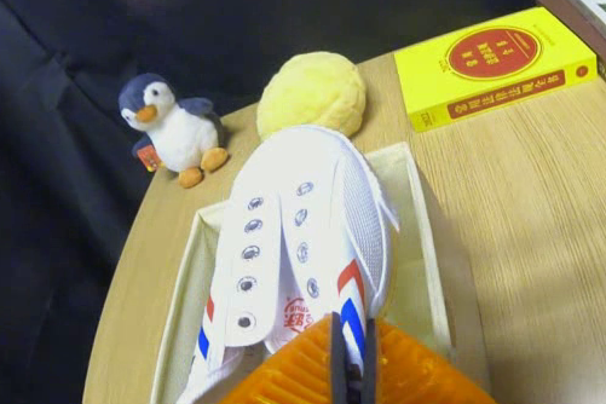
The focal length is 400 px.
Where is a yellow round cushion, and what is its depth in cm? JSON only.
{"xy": [312, 92], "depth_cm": 51.1}
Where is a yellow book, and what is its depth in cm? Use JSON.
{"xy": [491, 64], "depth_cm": 50.7}
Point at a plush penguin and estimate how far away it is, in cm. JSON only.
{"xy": [174, 131], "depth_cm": 62.7}
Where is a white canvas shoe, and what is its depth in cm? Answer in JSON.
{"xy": [303, 228], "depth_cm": 16.5}
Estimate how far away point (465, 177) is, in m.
0.44
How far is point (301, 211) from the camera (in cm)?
17.1
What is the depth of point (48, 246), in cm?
79.9
